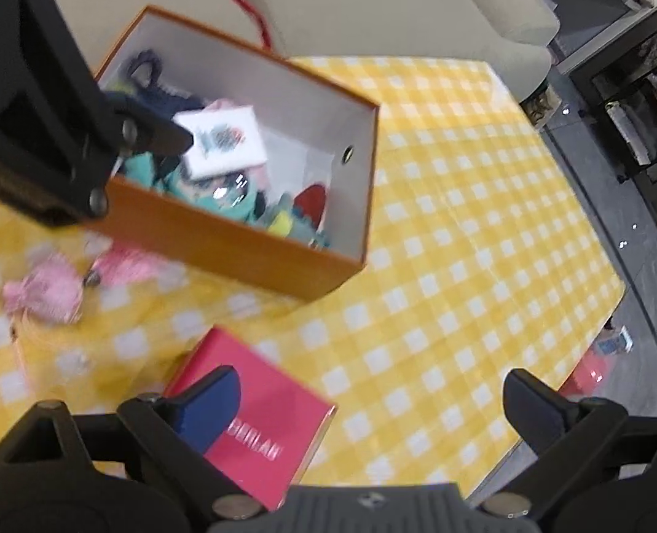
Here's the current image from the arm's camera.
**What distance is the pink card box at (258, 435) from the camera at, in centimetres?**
roughly 30.4 cm

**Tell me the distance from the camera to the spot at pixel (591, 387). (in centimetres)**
roughly 104.8 cm

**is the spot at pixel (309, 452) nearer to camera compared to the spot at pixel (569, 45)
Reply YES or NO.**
YES

